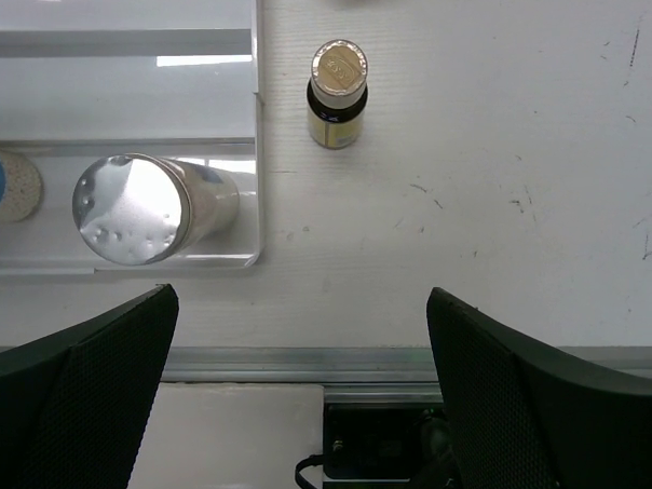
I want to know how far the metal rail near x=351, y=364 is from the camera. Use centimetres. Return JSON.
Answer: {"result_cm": 38.5}
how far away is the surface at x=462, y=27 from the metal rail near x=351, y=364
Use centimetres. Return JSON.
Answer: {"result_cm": 30.4}
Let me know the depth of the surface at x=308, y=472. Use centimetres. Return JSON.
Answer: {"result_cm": 38.7}
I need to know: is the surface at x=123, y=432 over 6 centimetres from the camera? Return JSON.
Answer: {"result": true}
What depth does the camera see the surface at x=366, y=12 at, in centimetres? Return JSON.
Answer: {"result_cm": 34.9}
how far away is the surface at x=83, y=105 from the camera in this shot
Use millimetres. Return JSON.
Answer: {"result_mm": 350}
